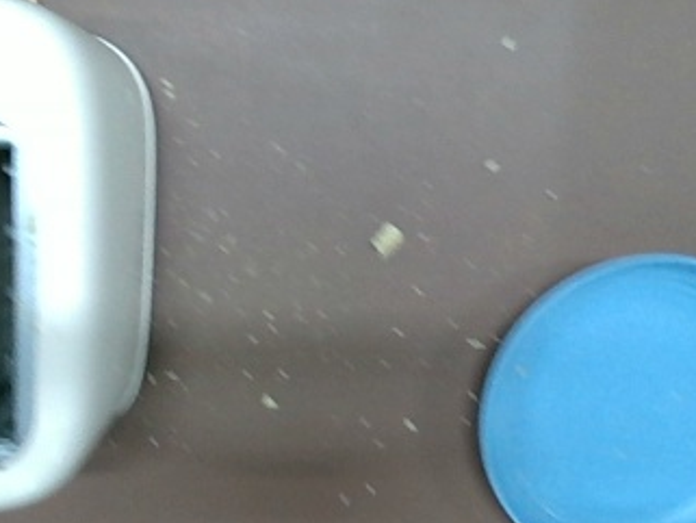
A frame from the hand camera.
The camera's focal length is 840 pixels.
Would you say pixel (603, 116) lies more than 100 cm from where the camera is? no
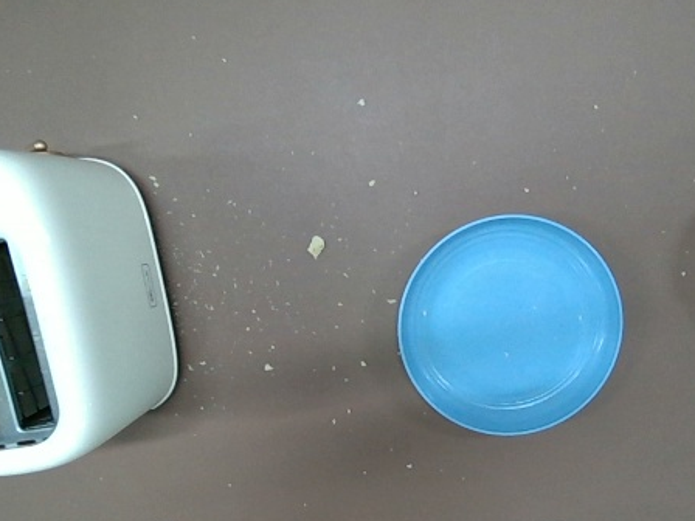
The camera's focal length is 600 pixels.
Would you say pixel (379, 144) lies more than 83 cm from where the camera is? no
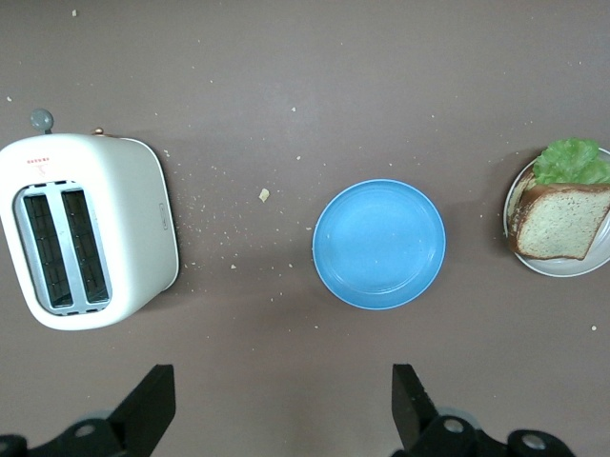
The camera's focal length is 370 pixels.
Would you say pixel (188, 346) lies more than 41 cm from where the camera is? yes
